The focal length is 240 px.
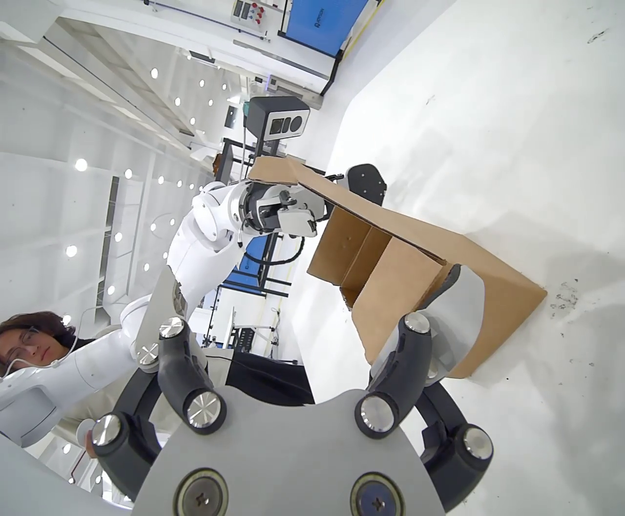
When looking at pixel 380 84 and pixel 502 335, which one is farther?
pixel 380 84

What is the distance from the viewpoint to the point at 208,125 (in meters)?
4.69

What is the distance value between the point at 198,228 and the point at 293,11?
11.985 ft

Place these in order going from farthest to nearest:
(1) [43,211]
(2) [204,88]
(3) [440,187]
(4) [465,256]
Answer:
(2) [204,88], (1) [43,211], (3) [440,187], (4) [465,256]

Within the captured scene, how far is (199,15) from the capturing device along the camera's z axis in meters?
2.77

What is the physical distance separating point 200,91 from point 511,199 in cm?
559.8

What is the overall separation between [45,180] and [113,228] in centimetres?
144.7

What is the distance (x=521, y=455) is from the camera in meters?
0.11

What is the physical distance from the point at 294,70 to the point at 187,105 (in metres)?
2.48

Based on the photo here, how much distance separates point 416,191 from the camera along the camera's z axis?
0.874 feet

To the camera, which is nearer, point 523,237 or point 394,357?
point 394,357

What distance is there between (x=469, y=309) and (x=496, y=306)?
0.252ft

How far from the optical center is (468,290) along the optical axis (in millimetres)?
79

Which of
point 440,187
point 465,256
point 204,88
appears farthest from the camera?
point 204,88

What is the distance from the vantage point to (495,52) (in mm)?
190

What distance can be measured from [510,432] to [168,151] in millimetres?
5950

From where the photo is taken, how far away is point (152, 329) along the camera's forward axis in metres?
0.09

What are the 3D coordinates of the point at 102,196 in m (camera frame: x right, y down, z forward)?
(-3.328, -0.936, 3.929)

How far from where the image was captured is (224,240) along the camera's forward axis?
1.227ft

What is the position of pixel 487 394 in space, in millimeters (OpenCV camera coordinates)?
(125, 94, 143)

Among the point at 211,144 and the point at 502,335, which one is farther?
the point at 211,144

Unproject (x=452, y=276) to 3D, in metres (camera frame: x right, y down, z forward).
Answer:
(0.059, 0.010, 0.086)

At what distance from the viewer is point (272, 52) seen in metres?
3.07
